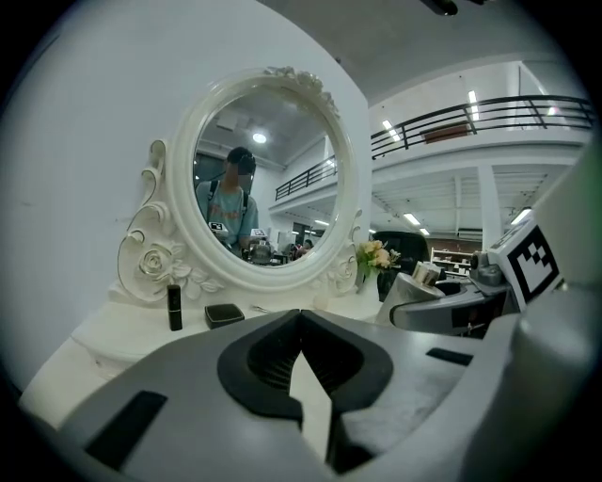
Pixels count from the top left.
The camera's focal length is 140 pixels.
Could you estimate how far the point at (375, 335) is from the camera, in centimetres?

About 6.5 cm

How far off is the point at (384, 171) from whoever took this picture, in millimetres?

About 1833 mm

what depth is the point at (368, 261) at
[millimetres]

About 558 mm

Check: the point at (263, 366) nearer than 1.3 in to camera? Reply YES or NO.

NO

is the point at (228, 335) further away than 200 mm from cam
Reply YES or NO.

NO

